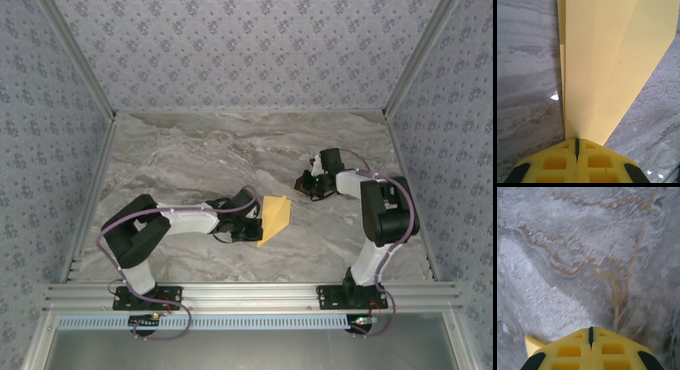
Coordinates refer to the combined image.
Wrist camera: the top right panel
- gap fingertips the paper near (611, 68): 5 cm
